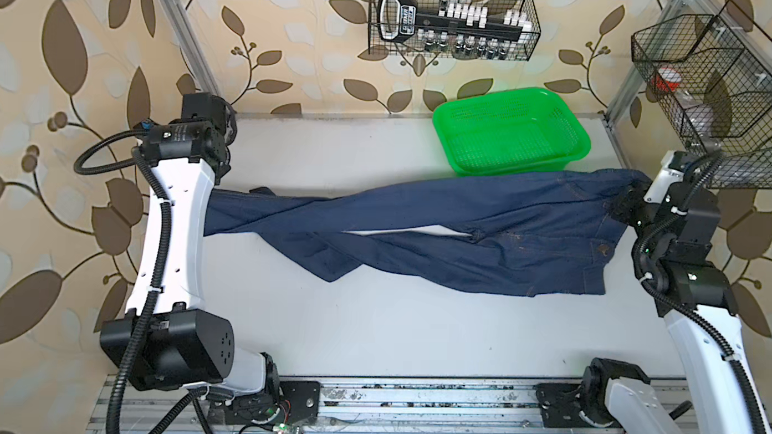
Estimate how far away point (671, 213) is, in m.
0.53
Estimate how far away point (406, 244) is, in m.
0.93
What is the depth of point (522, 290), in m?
0.86
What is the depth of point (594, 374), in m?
0.68
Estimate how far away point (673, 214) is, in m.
0.53
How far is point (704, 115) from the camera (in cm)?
81.1
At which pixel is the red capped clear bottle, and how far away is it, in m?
(697, 116), 0.815 m
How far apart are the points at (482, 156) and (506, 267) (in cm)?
35.9
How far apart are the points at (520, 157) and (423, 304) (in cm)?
49.0
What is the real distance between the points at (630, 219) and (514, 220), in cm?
24.6
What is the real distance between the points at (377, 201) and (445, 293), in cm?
25.5
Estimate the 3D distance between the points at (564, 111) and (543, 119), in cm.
6.9
